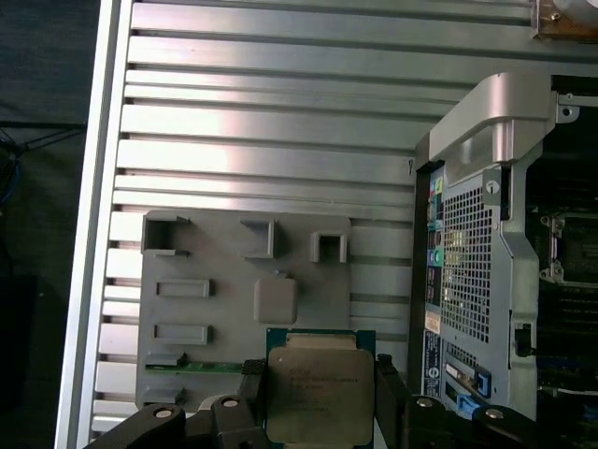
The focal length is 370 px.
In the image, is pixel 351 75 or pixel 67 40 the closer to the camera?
pixel 351 75

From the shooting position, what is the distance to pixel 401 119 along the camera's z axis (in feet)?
1.338

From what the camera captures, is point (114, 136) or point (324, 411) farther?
point (114, 136)

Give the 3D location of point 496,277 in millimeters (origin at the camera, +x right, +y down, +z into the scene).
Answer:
(132, 32, 244)

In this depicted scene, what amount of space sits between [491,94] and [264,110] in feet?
0.784

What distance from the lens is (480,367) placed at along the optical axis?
0.257 metres

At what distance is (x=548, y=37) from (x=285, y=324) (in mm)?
433

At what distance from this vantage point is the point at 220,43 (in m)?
0.416

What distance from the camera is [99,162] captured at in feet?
1.343

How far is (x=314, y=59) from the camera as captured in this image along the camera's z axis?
414mm

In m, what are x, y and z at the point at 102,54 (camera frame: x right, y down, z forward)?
(-0.220, -0.196, 0.413)

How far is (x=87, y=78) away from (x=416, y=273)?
1418 millimetres

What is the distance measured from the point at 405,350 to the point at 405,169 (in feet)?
0.633

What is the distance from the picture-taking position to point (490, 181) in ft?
0.804

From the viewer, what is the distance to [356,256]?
39.7 centimetres

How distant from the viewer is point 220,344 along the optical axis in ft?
1.256

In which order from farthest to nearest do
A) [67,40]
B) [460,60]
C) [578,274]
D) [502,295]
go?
[67,40], [460,60], [578,274], [502,295]

